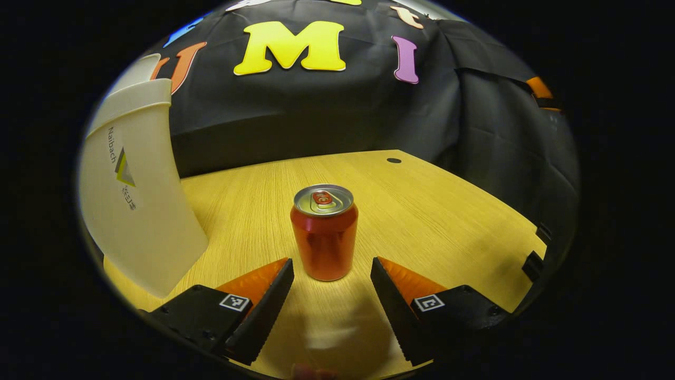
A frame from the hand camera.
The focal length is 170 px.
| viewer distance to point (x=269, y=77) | 35.0 centimeters |
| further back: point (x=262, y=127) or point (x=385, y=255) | Point (x=262, y=127) |
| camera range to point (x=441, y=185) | 38.5 centimeters |
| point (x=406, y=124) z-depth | 60.9 centimeters |
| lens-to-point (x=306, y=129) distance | 49.5 centimeters |
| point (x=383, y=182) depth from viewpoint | 39.3 centimeters |
